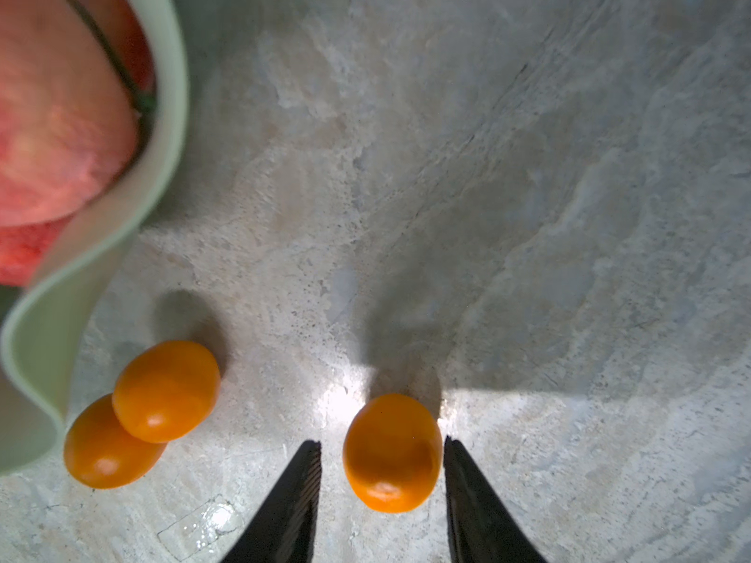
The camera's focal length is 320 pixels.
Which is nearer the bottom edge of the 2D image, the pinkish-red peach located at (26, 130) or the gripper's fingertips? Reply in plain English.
The gripper's fingertips are nearer the bottom of the 2D image than the pinkish-red peach located at (26, 130).
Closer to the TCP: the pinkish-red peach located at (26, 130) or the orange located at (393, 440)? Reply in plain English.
When the pinkish-red peach located at (26, 130) and the orange located at (393, 440) are compared by distance to the fingertips, the closer is the orange.
